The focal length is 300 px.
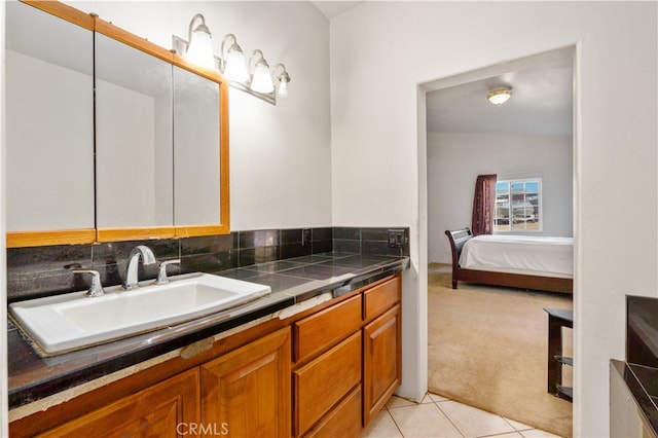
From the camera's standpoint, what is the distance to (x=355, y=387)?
1386 millimetres

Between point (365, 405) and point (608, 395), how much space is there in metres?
1.08

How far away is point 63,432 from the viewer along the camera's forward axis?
533 mm

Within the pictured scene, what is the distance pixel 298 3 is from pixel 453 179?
18.1ft

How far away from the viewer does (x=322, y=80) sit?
2.16m

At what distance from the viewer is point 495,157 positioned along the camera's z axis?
6.32 metres

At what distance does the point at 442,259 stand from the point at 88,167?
6544 mm

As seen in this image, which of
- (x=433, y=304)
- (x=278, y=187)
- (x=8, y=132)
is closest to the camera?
(x=8, y=132)

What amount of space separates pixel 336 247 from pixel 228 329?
1458 mm

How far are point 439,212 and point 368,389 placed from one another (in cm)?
580

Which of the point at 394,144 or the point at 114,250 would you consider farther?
the point at 394,144

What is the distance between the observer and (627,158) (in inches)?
51.3

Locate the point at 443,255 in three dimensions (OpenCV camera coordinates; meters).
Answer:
(2.50, 0.80, 6.57)

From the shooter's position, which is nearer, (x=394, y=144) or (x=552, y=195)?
(x=394, y=144)

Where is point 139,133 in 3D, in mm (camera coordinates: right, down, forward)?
(-766, -346, 1217)

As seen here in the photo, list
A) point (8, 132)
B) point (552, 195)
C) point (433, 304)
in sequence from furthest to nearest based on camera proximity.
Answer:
point (552, 195)
point (433, 304)
point (8, 132)

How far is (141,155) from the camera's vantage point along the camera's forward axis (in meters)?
1.22

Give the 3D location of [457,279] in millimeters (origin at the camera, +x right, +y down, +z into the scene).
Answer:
(1900, 893, 4477)

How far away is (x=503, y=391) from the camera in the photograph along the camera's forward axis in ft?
6.34

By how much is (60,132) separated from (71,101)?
12cm

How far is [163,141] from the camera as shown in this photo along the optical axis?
1295 millimetres

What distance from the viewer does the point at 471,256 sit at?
446 cm

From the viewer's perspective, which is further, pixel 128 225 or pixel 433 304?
pixel 433 304
